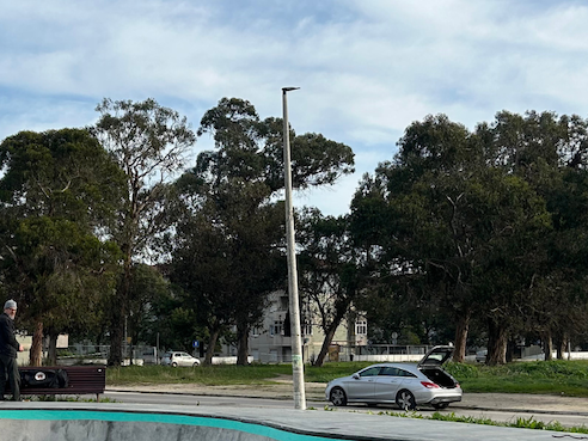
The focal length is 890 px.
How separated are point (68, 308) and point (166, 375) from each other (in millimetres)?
6343

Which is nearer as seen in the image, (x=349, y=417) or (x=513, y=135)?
(x=349, y=417)

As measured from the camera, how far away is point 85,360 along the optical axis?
6724 centimetres

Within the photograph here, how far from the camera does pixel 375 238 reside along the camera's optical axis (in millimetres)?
51503

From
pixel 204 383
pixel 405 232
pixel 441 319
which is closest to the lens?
pixel 204 383

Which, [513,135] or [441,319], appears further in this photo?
[441,319]

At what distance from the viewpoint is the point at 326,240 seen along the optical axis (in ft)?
187

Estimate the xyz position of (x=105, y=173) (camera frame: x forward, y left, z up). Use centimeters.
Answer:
(4766, 1018, 255)

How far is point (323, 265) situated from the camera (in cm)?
5756

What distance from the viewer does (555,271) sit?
47.5 meters

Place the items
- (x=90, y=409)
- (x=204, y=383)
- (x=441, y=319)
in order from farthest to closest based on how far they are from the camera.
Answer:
(x=441, y=319), (x=204, y=383), (x=90, y=409)

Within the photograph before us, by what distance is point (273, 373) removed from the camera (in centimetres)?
4912

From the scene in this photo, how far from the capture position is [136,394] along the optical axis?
31.6 m

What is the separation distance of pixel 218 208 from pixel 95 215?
13789 millimetres

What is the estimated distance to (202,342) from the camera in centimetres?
7269

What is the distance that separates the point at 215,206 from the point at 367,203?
1202cm

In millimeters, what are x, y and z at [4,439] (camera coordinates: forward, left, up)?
(15046, 5116, -3863)

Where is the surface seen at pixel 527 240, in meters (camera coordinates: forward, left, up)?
(45.80, -11.37, -1.08)

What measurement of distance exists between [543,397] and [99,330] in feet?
122

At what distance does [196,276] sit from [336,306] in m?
9.47

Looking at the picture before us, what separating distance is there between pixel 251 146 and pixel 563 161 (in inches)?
776

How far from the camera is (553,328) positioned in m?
59.5

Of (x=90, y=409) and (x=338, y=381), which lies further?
(x=338, y=381)
